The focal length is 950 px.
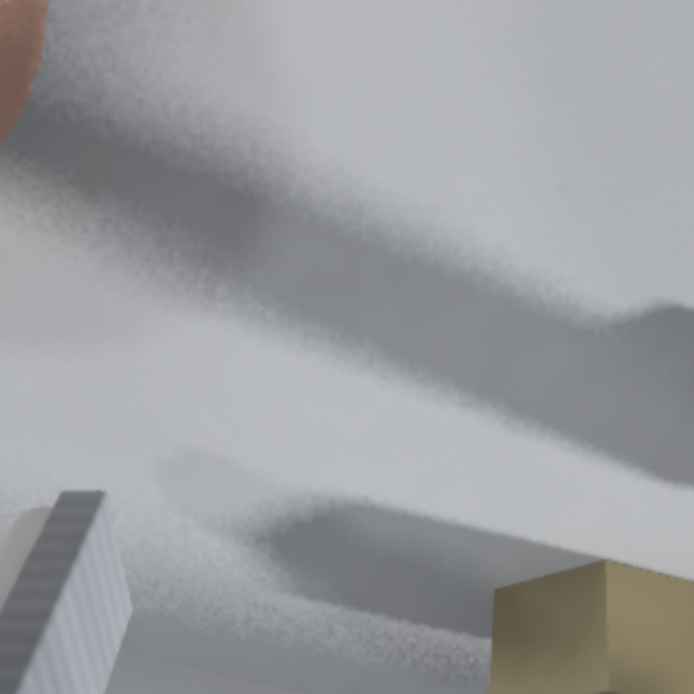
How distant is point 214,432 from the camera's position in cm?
13.4

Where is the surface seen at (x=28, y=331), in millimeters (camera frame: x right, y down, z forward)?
(-40, -2, 122)

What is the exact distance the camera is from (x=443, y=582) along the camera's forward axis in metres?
0.16

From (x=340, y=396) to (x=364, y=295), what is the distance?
0.02m

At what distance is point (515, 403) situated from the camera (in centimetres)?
11.8

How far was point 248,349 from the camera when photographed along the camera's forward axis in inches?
4.62

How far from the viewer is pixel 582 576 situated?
0.484 feet

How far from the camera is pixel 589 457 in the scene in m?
0.12

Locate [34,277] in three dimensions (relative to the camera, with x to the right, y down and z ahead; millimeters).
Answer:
(-36, -8, 113)

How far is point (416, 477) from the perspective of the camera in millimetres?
135

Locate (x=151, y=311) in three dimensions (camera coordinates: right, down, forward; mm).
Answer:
(-23, -4, 114)

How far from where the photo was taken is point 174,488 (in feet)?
0.49

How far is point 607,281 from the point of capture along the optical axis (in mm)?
98
